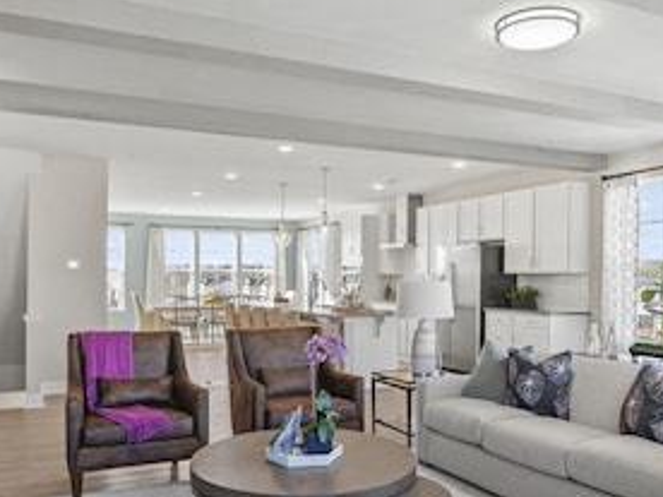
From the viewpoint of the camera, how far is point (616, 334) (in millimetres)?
6708

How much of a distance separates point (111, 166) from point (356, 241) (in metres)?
5.56

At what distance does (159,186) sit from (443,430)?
6761 mm

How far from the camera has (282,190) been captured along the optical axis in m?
10.2

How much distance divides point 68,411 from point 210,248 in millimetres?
11021

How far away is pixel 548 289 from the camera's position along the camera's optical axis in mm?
7821

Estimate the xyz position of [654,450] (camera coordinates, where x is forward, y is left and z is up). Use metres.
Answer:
(3.07, -1.53, -0.95)

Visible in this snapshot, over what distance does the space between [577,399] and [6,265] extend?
610cm

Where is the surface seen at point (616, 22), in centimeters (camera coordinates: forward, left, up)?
(353, -149, 117)

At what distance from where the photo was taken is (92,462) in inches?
146

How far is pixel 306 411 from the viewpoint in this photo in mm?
4132

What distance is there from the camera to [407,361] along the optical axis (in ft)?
29.1

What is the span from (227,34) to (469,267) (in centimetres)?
550

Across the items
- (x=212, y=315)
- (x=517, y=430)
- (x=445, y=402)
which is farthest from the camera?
(x=212, y=315)

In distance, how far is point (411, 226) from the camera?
1041cm

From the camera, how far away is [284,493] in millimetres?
2540

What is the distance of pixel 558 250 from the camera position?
730cm

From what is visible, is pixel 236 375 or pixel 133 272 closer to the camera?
pixel 236 375

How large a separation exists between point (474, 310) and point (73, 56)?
560 centimetres

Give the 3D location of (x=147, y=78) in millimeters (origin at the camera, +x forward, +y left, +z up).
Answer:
(4432, 1180, 1091)

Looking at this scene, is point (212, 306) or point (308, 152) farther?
point (212, 306)

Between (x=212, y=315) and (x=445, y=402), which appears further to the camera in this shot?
(x=212, y=315)

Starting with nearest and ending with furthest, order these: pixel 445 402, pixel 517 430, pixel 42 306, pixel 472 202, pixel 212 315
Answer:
1. pixel 517 430
2. pixel 445 402
3. pixel 42 306
4. pixel 472 202
5. pixel 212 315
